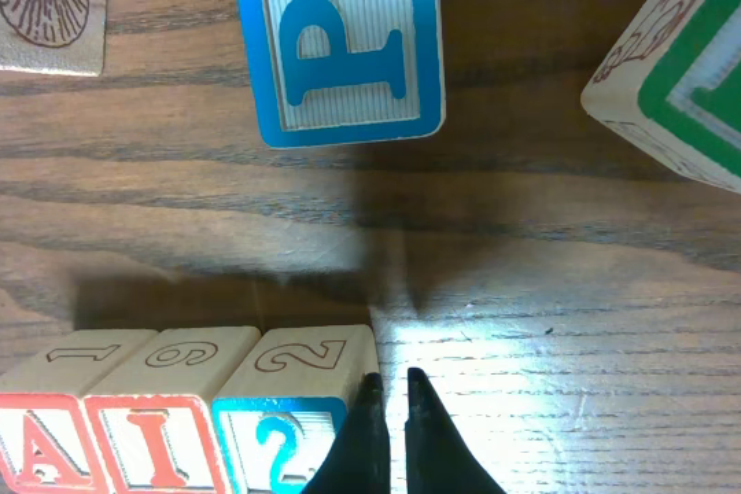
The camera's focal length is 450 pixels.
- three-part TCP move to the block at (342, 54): left: 0.6cm, up: 6.9cm, forward: 0.1cm
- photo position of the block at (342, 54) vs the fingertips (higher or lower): higher
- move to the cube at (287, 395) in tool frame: left: 1.9cm, up: 0.7cm, back: 0.4cm
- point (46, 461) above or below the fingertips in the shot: below
